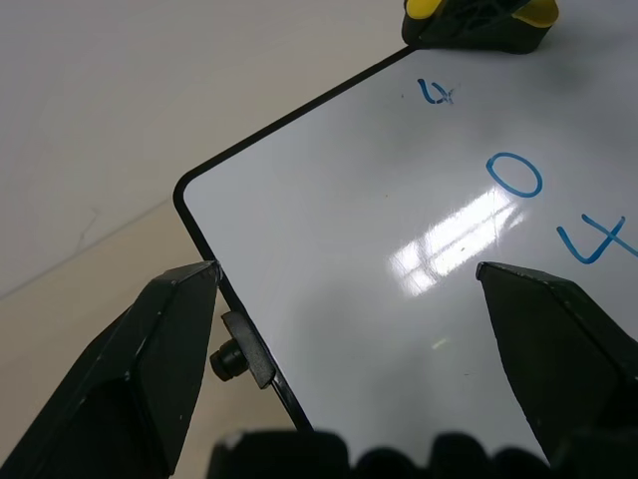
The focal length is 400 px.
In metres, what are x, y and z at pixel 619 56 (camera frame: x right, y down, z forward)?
(0.146, -0.090, 0.188)

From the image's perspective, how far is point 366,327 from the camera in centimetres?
15.8

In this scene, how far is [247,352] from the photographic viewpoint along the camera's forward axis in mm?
155

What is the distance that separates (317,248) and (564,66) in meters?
0.15

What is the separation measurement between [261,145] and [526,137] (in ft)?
0.41

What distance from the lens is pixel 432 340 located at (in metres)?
0.15

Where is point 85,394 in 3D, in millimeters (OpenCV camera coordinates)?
(-34, 22, 57)

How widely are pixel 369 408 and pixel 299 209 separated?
88mm

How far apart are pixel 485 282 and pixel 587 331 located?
0.127 ft

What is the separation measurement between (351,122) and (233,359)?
121mm

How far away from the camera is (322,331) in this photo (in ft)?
0.52

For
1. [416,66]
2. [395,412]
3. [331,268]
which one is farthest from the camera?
[416,66]

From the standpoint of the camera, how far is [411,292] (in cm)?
16.1

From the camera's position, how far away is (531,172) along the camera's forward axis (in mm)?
174

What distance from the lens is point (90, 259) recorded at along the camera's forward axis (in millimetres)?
243

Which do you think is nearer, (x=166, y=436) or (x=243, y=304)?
(x=166, y=436)

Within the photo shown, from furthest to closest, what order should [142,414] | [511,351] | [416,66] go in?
[416,66], [511,351], [142,414]

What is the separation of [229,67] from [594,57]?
0.696 ft

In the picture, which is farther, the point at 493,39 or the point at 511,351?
the point at 493,39

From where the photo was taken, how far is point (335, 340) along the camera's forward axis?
157 millimetres

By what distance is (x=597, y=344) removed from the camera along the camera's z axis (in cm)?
6.5

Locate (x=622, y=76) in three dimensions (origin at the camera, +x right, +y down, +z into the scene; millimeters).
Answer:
(145, -79, 184)

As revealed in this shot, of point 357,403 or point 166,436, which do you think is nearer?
point 166,436
